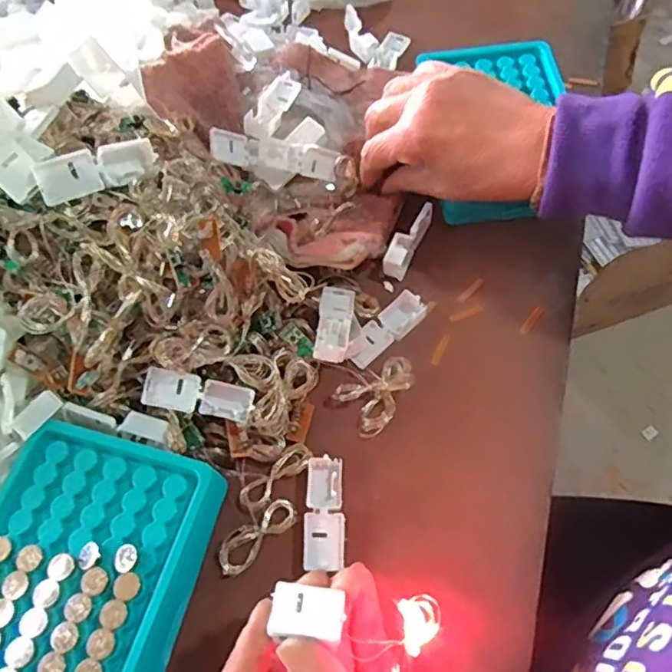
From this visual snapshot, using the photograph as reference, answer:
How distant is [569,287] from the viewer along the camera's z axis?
0.377m

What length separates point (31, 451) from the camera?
29.5 cm

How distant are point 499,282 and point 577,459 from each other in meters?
0.792

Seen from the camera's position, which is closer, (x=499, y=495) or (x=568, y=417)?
(x=499, y=495)

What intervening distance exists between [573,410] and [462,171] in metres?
0.887

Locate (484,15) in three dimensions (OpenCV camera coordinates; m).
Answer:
(0.135, -0.290, 0.535)

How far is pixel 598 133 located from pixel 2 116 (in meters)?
0.294

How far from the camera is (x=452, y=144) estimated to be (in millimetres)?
325

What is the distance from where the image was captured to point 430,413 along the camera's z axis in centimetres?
33.4

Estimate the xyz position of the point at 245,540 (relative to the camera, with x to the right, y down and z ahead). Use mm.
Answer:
(-46, 104, 301)

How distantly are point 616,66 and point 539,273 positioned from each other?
1104mm

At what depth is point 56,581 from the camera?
26.2 centimetres

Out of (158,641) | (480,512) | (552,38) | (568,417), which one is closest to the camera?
(158,641)

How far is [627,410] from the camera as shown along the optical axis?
111.5cm

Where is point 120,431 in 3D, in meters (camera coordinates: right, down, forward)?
(-0.110, 0.049, 0.300)

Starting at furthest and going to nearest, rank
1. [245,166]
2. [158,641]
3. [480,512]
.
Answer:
[245,166], [480,512], [158,641]

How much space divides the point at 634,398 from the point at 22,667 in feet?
3.693

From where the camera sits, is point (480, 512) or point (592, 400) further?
point (592, 400)

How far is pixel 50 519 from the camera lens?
28.0 centimetres

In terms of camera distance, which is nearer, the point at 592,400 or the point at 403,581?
the point at 403,581

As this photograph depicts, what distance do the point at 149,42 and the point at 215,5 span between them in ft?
0.505

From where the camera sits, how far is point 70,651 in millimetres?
249

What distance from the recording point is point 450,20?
1.751ft
